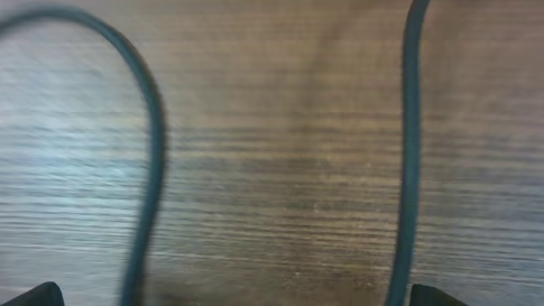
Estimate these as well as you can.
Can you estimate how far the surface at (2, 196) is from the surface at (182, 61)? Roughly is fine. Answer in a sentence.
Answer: Measured in 3D, the distance from the surface at (182, 61) to the surface at (2, 196) is 8 cm.
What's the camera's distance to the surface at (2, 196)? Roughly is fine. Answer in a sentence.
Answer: The distance from the camera to the surface at (2, 196) comes out to 12 cm.
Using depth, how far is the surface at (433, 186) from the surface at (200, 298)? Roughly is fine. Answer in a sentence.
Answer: The Euclidean distance from the surface at (433, 186) to the surface at (200, 298) measures 8 cm.
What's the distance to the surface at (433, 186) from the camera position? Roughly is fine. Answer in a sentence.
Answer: The range from the camera to the surface at (433, 186) is 12 cm.
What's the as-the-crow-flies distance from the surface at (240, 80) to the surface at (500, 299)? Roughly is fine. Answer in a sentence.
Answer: Taking depth into account, the surface at (240, 80) and the surface at (500, 299) are 10 cm apart.
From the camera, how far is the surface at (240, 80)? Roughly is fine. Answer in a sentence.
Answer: Along the camera's viewing axis, the surface at (240, 80) is 12 cm out.
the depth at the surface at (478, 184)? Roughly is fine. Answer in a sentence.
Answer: Seen from the camera, the surface at (478, 184) lies at a depth of 12 cm.
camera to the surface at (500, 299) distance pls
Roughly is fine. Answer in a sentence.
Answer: In camera coordinates, the surface at (500, 299) has a depth of 11 cm.
